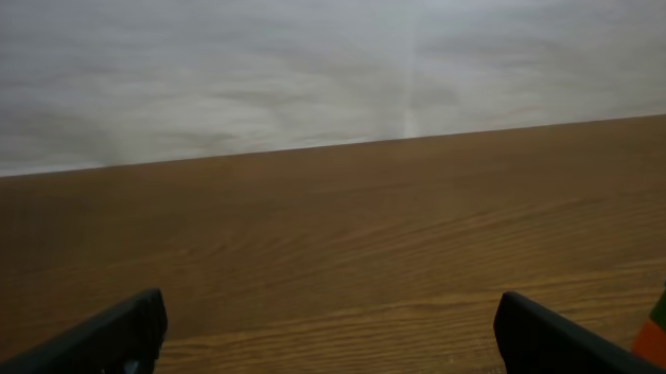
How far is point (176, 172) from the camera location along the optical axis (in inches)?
22.59

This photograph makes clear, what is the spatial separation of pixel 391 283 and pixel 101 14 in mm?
541

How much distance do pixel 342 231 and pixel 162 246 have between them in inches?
8.42

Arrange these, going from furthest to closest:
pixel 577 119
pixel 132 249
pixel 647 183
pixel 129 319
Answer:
pixel 577 119 > pixel 647 183 > pixel 132 249 > pixel 129 319

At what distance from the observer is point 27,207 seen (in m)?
0.487

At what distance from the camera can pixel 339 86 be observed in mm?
606

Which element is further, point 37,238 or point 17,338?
point 37,238

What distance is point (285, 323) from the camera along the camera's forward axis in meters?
0.303

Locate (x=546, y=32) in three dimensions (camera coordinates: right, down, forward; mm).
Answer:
(386, -279, 622)

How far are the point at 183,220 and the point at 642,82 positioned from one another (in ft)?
2.994

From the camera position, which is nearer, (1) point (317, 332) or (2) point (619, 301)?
(1) point (317, 332)

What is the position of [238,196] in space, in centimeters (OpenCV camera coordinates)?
(-13.8, 1.4, 49.8)

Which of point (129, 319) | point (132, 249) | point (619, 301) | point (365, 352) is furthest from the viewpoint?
point (132, 249)

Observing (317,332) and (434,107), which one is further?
(434,107)

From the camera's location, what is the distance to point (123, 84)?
0.535m

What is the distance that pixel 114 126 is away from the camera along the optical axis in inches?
22.19

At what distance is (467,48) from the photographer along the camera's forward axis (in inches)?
24.04

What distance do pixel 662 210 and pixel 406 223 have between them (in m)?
0.331

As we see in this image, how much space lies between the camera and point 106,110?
1.801ft

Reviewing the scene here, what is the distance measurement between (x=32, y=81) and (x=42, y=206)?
192mm

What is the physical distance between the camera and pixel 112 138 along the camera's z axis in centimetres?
57.3

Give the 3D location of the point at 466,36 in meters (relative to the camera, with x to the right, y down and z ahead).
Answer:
(0.232, -0.263, 0.600)

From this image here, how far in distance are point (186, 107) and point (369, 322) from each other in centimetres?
46.5
